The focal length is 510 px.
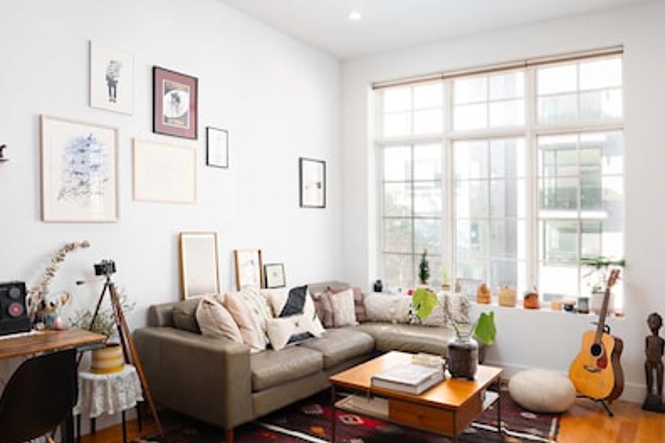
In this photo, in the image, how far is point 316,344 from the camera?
387cm

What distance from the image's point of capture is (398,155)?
5.30 meters

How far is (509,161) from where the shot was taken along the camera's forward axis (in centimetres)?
458

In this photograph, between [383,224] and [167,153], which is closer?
[167,153]

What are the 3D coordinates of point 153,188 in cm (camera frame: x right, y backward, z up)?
(-126, -368, 23)

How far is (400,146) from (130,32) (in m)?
2.75

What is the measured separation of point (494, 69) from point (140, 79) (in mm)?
2994

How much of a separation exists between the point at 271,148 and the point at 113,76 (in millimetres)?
1510

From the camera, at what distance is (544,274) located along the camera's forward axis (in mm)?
4389

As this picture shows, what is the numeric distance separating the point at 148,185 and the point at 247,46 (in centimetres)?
157

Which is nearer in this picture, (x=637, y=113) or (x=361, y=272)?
(x=637, y=113)

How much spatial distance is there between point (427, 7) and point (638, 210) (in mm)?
2350

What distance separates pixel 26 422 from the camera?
7.48ft

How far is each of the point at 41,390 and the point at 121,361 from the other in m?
0.79

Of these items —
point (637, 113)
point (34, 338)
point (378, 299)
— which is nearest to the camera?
point (34, 338)

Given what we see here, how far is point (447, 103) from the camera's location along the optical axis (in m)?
4.94

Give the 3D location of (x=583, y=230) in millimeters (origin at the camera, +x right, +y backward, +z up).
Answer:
(2143, -4198, -78)

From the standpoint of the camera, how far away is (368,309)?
4.75 metres

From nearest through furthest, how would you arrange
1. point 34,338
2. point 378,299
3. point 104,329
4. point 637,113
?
point 34,338, point 104,329, point 637,113, point 378,299

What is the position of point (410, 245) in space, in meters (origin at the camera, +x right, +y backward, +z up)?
(0.81, -5.17, -0.25)

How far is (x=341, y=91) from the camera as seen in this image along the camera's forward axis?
5514 mm

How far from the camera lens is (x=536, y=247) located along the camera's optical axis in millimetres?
4406

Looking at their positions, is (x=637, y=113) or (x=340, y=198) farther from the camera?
(x=340, y=198)
